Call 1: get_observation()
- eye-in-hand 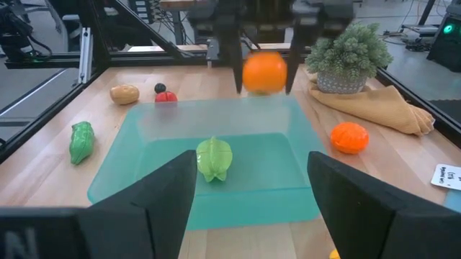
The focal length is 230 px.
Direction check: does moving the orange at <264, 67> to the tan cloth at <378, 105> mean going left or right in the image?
Right.
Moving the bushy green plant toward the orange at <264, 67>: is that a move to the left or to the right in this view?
Left.
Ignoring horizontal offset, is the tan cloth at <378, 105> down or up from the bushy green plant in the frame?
Down.
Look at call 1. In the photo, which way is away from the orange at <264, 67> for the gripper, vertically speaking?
Down.
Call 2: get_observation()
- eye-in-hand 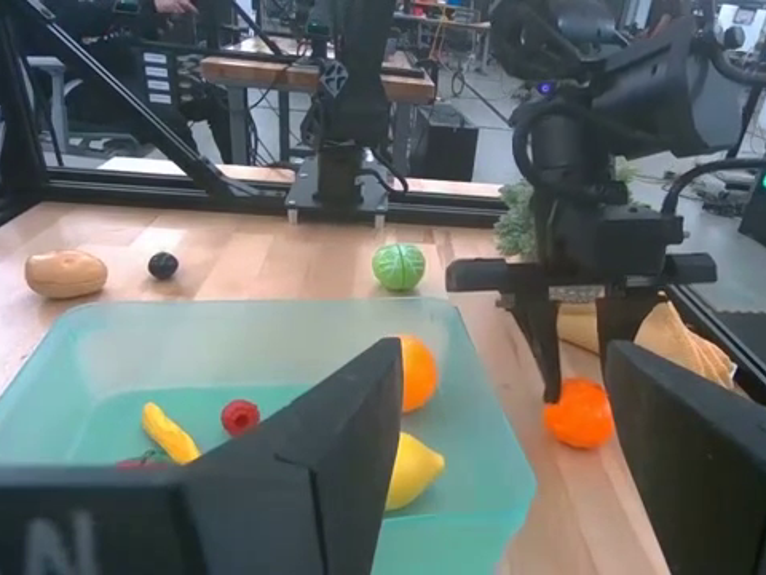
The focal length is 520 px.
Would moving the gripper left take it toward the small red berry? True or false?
True.
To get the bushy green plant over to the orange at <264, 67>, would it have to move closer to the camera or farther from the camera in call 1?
Closer.
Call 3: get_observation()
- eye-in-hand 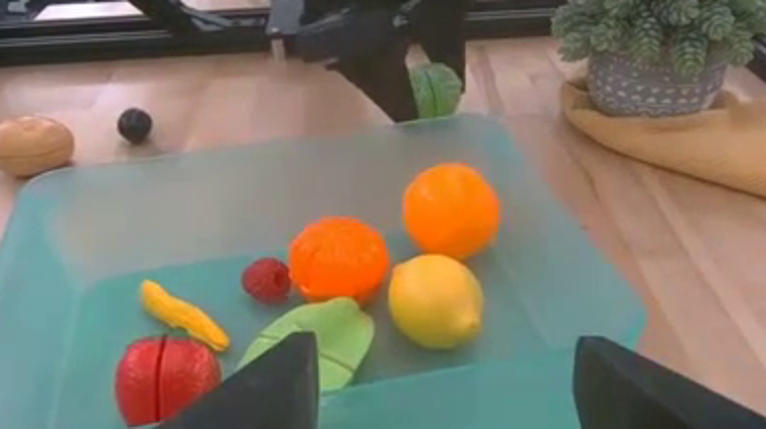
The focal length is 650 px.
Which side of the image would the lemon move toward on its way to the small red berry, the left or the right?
Left.
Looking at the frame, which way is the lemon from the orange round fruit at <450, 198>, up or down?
Down.
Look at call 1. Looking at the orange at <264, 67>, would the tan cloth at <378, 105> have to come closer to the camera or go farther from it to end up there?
Closer.
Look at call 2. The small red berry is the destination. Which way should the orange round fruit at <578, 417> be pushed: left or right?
Left.
